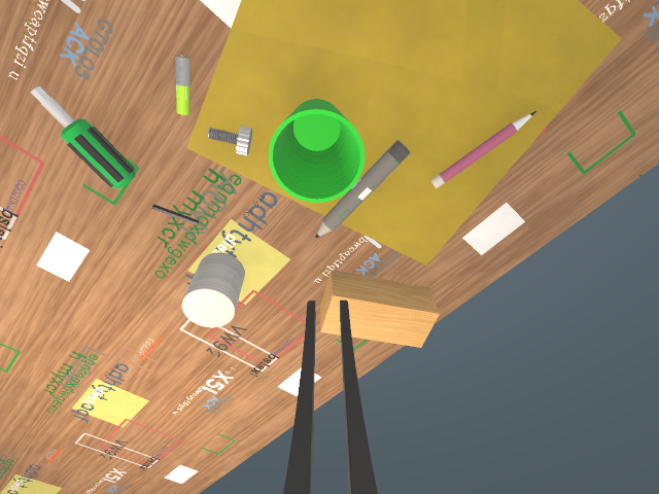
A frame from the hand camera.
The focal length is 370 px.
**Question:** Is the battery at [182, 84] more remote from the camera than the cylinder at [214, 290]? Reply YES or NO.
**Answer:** NO

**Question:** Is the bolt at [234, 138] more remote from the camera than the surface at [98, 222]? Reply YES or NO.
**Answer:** NO

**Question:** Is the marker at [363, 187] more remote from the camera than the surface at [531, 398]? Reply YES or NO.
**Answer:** NO

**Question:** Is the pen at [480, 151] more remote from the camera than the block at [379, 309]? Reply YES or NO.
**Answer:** NO

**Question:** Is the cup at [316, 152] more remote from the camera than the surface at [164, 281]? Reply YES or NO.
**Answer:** NO

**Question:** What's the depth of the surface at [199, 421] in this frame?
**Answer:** Depth: 22.3 in.

